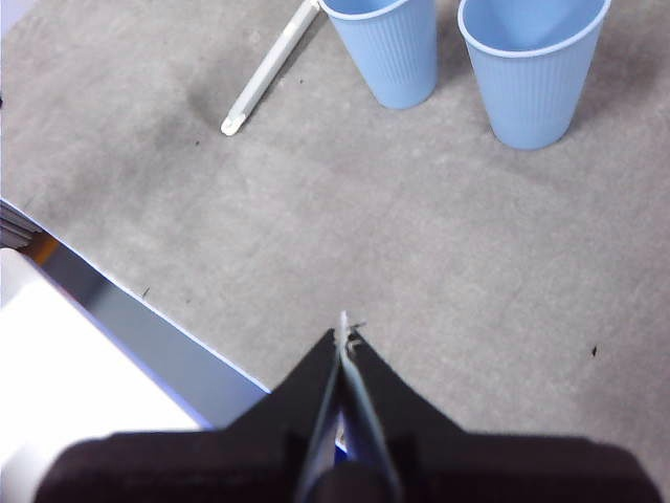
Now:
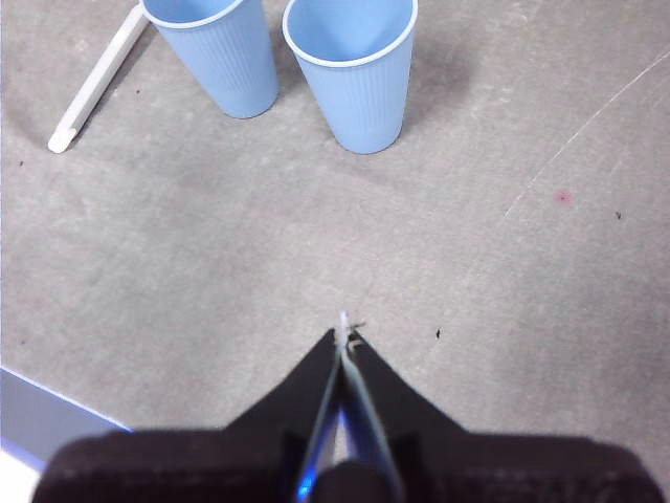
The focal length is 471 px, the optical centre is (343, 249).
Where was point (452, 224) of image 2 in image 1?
[622, 233]
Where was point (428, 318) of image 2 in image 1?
[584, 332]
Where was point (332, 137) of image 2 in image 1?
[490, 131]
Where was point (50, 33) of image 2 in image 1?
[228, 25]
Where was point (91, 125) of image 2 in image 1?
[258, 111]
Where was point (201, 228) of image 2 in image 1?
[349, 215]
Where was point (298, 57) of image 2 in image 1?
[470, 45]
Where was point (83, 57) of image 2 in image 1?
[255, 48]
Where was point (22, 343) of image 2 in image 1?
[187, 302]
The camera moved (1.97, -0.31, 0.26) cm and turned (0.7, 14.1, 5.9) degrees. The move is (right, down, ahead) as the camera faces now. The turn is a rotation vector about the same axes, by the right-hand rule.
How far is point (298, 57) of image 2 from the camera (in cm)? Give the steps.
Same point in image 1: (470, 45)
Lens distortion: small
Without the rotation = (470, 45) rotated by (-0.7, -14.1, -5.9) degrees = (331, 52)
Disparity in x = 331 - 298 = 33 px
Pixels from centre = 331 - 343 = -12 px
Depth = (focal length × move right - pixels from centre × move ahead) / disparity = (471 × 1.97 - (-12) × 0.26) / 33 = (927.87 - (-3.12)) / 33 = 930.99 / 33 = 28.2 cm
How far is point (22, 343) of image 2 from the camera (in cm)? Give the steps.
Same point in image 1: (187, 302)
Lens distortion: small
Without the rotation = (187, 302) rotated by (-0.7, -14.1, -5.9) degrees = (51, 339)
Disparity in x = 51 - 22 = 29 px
Pixels from centre = 51 - 343 = -292 px
Depth = (focal length × move right - pixels from centre × move ahead) / disparity = (471 × 1.97 - (-292) × 0.26) / 29 = (927.87 - (-75.92)) / 29 = 1003.79 / 29 = 34.6 cm
